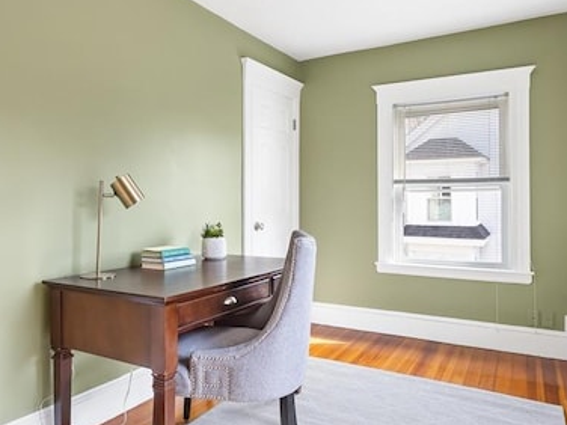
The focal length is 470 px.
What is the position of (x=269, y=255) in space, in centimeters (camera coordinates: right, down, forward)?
(-12, 35, 382)

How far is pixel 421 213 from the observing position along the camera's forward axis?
3.82m

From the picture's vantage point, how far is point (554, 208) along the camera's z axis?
337 cm

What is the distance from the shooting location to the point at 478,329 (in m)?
3.58

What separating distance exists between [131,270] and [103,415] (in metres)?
0.72

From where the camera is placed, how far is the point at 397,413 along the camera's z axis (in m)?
2.45

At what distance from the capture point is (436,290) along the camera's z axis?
147 inches

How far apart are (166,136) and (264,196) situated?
118 centimetres

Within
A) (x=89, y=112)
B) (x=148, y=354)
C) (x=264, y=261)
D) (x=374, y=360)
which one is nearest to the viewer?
(x=148, y=354)

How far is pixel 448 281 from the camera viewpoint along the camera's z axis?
12.1 ft

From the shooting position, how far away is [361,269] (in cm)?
401

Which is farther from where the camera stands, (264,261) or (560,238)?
(560,238)

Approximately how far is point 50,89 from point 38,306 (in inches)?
37.7

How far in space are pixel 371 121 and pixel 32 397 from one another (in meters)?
3.10

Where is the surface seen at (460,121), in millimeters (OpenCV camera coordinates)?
(1356, -702, 3672)

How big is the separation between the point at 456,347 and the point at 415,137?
1.65 meters

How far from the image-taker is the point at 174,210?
2789mm

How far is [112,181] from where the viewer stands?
2.34 m

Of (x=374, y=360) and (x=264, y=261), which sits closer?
(x=264, y=261)

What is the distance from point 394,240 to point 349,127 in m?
1.03

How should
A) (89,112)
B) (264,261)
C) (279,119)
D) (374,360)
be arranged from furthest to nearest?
(279,119), (374,360), (264,261), (89,112)

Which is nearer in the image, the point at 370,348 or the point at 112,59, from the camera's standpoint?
the point at 112,59

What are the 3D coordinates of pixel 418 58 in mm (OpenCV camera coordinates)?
(1062, -1224, 3758)
